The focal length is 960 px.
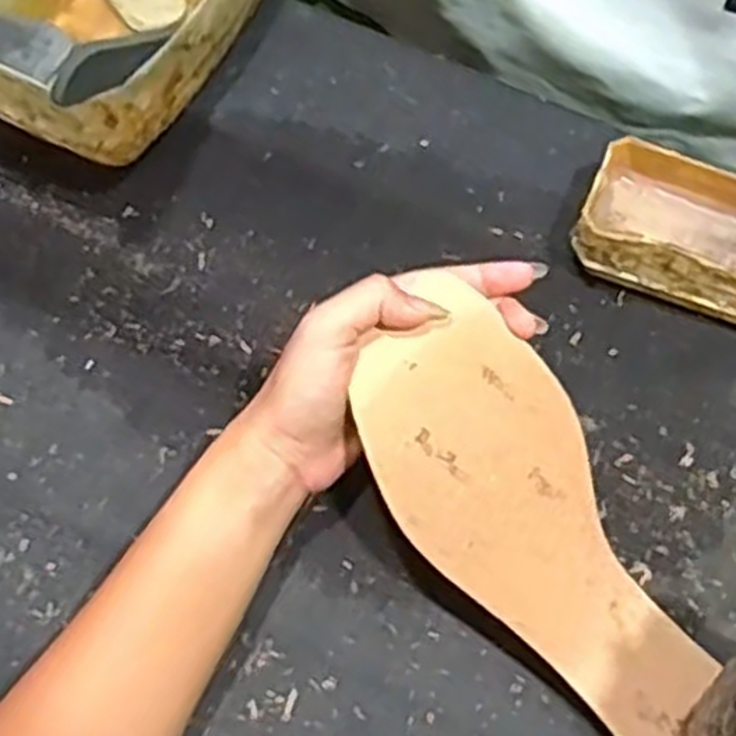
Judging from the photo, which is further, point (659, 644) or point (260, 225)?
point (260, 225)

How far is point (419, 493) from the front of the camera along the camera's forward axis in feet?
1.26

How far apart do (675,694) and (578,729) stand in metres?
0.04

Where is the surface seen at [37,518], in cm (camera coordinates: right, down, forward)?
(-14.5, 6.5, 44.7)

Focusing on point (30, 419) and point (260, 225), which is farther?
point (260, 225)

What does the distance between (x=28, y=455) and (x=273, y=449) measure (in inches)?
5.31

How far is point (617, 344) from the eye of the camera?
19.26 inches

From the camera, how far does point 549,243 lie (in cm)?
49.6

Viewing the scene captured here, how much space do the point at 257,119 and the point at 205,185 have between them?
0.05m

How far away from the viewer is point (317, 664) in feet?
1.37

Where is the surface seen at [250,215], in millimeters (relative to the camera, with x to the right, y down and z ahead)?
(-64, -85, 536)

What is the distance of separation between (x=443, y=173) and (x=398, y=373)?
0.557 feet

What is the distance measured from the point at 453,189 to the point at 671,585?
0.756ft

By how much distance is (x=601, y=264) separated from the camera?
1.533 feet

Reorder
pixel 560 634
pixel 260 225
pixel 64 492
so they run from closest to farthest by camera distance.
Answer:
pixel 560 634, pixel 64 492, pixel 260 225

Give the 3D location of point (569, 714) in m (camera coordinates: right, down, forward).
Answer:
(0.084, 0.143, 0.402)

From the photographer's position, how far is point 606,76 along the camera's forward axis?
72.2cm

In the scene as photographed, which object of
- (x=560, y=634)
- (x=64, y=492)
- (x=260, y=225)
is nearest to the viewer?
(x=560, y=634)

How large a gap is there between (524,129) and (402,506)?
0.24 m

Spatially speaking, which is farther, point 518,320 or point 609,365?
point 609,365

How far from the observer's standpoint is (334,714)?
409mm

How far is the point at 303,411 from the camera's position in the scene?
0.39m

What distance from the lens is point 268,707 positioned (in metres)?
0.41
